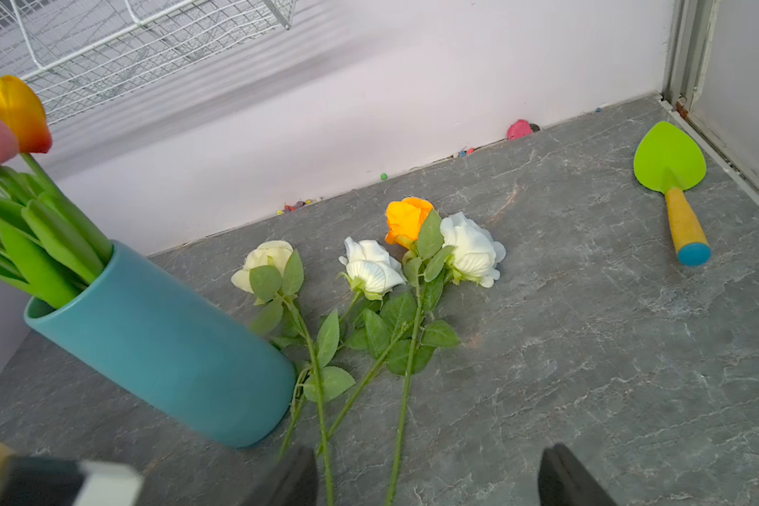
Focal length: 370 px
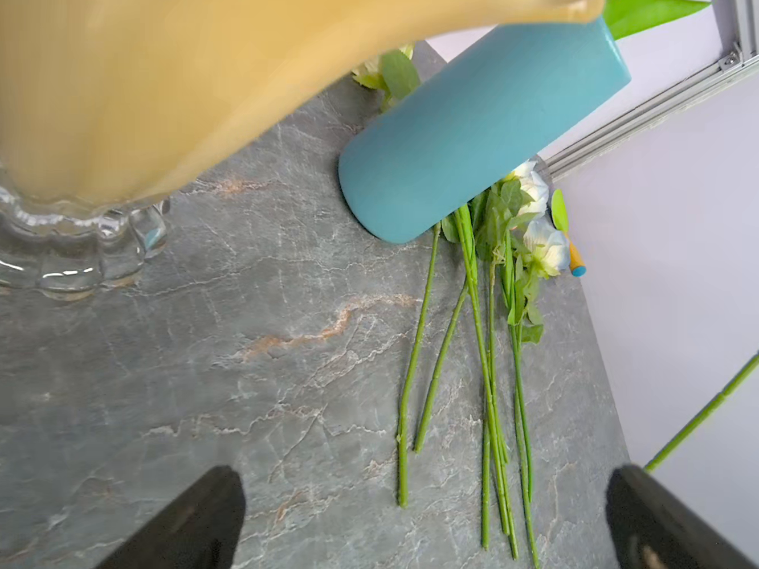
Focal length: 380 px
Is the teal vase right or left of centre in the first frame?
left
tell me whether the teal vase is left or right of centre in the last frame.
right
